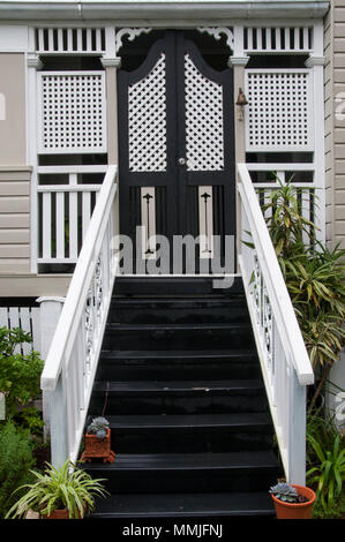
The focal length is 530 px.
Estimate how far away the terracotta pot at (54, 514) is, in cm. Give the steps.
Endpoints: (43, 516), (69, 515)
True size: about 14.0 cm
Size in pixels = sqrt((69 - 43)^2 + (516 - 515)^2) = 26 px
Distance = focal length * true size / size in pixels = 530 * 14.0 / 26 = 285.4 cm
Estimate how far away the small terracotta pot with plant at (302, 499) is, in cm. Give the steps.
Endpoints: (270, 495), (316, 496)
True size: about 24.8 cm
Size in pixels = sqrt((316 - 270)^2 + (496 - 495)^2) = 46 px
Distance = focal length * true size / size in pixels = 530 * 24.8 / 46 = 285.7 cm
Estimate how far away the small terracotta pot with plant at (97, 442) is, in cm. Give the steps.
Endpoints: (103, 416), (104, 462)
True size: about 30.0 cm
Size in pixels = sqrt((104 - 103)^2 + (462 - 416)^2) = 46 px
Distance = focal length * true size / size in pixels = 530 * 30.0 / 46 = 345.7 cm
